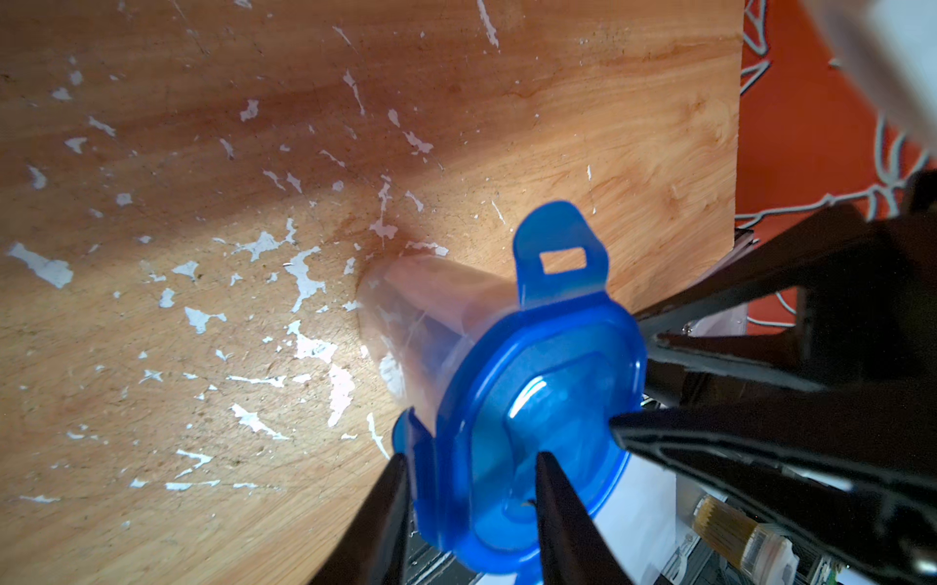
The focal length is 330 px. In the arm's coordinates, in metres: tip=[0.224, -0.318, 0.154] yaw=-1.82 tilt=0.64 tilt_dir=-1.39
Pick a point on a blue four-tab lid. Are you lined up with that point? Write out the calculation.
Blue four-tab lid: pixel (538, 404)
Where the gripper would land, going straight down: (474, 468)
Offset right in the picture ≈ 0.022 m
Offset up in the picture ≈ 0.013 m
Picture right, in the arm's axes = (cos(yaw), sin(yaw)) = (cos(-1.82), sin(-1.82)) = (-0.247, -0.969)
Picture up, in the arm's axes = (-sin(yaw), cos(yaw)) = (0.969, -0.247)
Move = offset right × picture right + offset up × picture up = 0.022 × (-0.247, -0.969) + 0.013 × (0.969, -0.247) = (0.007, -0.025) m
Goal = tip + move = (0.224, -0.318) + (0.007, -0.025) = (0.231, -0.343) m
Length of the move = √(0.007² + (-0.025)²) = 0.026 m
Lined up (within 0.02 m)? 0.026 ≥ 0.02, so no
